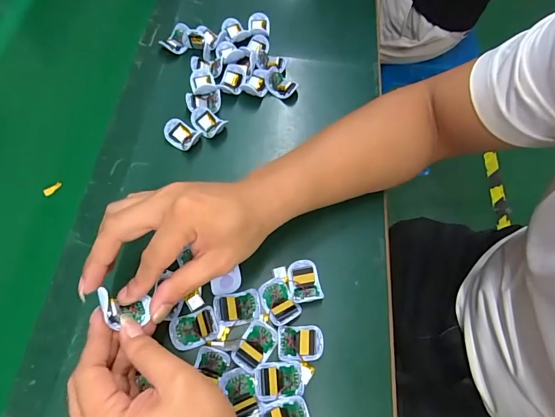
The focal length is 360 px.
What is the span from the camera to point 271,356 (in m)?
0.34

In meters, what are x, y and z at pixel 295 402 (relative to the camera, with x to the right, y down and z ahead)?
(0.015, 0.164, 0.311)

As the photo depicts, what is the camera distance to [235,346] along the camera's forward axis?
1.088 feet

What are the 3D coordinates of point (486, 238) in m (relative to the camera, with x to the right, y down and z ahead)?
(0.302, 0.043, 0.524)

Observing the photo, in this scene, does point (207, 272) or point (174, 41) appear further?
point (174, 41)

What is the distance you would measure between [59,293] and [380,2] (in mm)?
793

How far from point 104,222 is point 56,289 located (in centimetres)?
13.6

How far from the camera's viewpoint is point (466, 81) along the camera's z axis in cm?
36.5

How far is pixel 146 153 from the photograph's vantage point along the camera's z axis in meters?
0.43

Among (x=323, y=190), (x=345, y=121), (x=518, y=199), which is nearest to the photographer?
(x=323, y=190)

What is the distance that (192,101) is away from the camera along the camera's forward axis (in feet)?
1.48

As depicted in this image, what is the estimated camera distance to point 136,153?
1.398 feet

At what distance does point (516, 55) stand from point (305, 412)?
34.7cm

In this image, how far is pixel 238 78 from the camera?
477mm

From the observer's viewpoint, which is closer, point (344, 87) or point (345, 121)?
point (345, 121)

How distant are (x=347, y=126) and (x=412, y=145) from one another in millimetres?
72

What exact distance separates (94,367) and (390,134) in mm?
318

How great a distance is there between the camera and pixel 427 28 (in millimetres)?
765

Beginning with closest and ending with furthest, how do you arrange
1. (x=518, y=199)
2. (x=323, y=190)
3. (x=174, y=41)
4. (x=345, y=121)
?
(x=323, y=190) < (x=345, y=121) < (x=174, y=41) < (x=518, y=199)

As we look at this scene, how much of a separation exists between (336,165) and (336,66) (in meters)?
0.21

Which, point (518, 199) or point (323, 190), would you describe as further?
point (518, 199)

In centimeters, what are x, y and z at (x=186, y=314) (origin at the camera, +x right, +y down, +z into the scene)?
(-8.6, 10.0, 34.8)

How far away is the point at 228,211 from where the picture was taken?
287 mm
